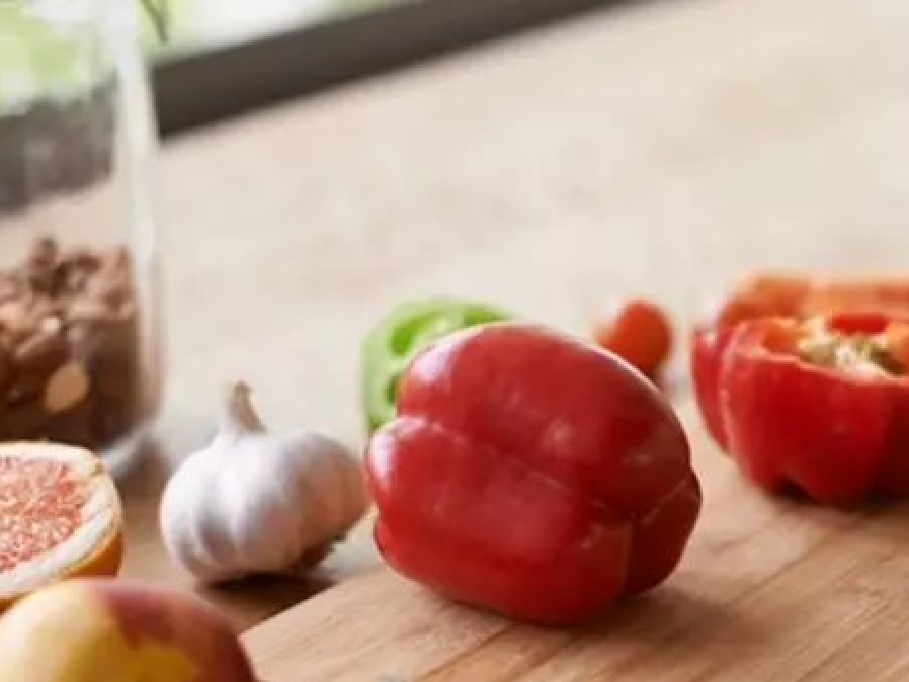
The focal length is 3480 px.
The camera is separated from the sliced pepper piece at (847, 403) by 93.9 centimetres.
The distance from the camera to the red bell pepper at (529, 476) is 87.4 centimetres.
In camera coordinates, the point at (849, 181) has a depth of 130.5 centimetres.
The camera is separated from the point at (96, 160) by 102.0 centimetres.
